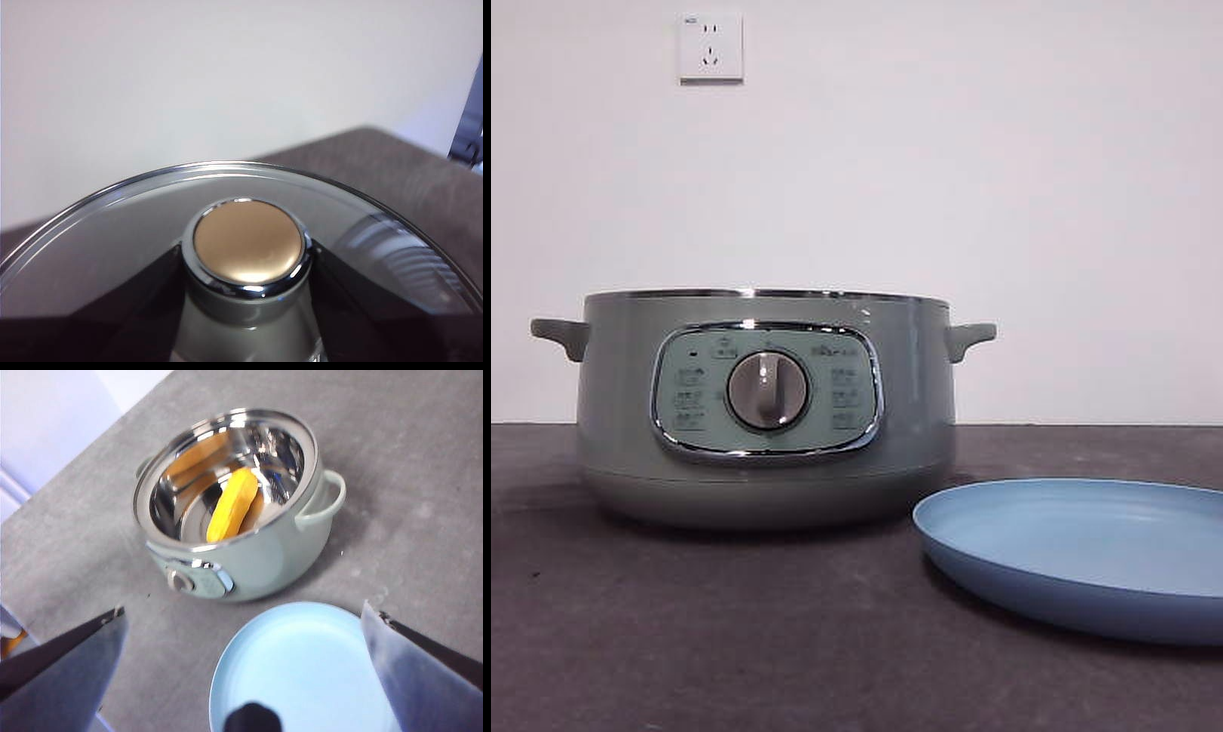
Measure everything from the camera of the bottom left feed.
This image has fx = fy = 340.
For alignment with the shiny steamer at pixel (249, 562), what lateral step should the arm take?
Roughly 0.1 in to the right.
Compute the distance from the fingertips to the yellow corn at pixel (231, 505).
I'd put it at 12.8 in.
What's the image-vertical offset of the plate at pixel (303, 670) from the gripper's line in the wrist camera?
Around 7.4 in down, I think.
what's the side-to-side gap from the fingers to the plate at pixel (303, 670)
Close to 2.4 in to the right.
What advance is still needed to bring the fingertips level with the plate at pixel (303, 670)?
Looks like 7.3 in.
